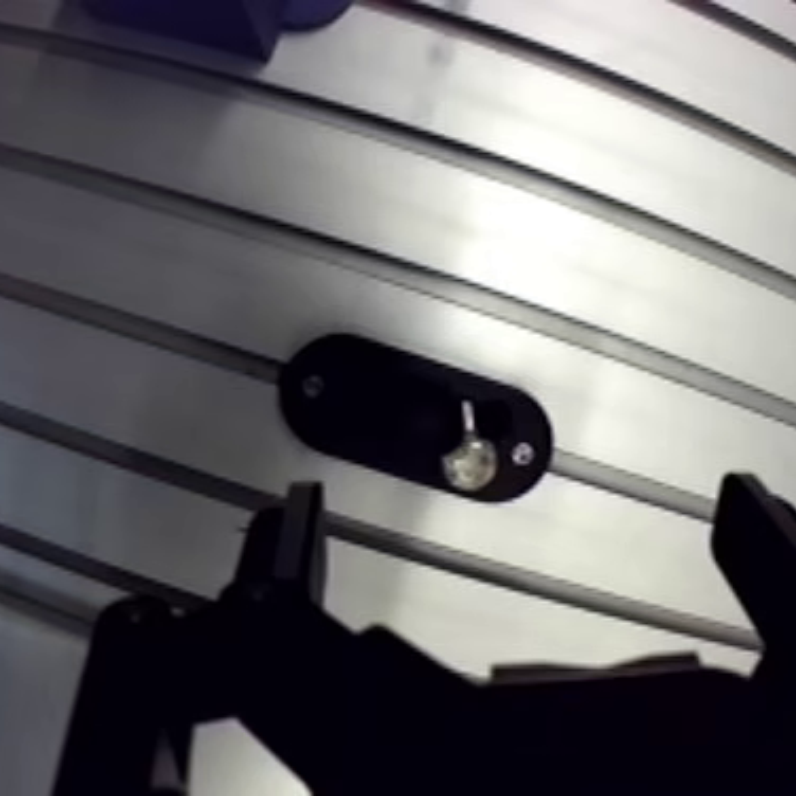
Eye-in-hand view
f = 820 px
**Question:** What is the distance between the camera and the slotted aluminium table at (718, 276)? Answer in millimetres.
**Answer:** 303 mm

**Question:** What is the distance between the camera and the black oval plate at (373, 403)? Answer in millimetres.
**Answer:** 297 mm

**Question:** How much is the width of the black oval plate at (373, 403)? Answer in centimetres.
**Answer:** 4.4 cm

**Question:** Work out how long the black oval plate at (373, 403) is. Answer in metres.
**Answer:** 0.106 m

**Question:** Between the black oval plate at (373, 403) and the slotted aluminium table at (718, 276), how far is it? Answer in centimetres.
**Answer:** 14.7 cm

